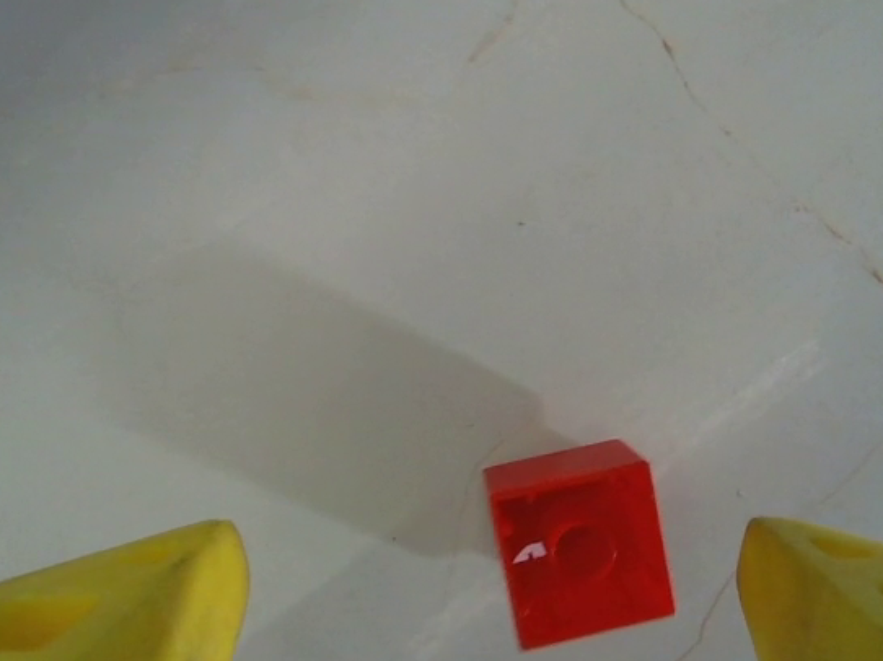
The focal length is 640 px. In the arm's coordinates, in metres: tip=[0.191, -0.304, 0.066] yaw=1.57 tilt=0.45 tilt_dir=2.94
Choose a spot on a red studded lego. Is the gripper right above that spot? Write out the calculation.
Red studded lego: pixel (575, 510)
Spot straight below the gripper: (471, 475)
Error right in the image ≈ 0.019 m
Error up in the image ≈ -0.003 m
Image right, in the arm's axes = (cos(yaw), sin(yaw)) = (cos(1.57), sin(1.57)) = (0.001, 1.000)
Image up, in the arm's axes = (-sin(yaw), cos(yaw)) = (-1.000, 0.001)
Move = error right * image right + error up * image up = 0.019 * (0.001, 1.000) + (-0.003) * (-1.000, 0.001) = (0.003, 0.019) m
Target = tip + move = (0.191, -0.304) + (0.003, 0.019) = (0.194, -0.285) m
Distance to move = sqrt(0.003^2 + 0.019^2) = 0.019 m
Lined up (within 0.02 m)? 0.019 < 0.02, so yes
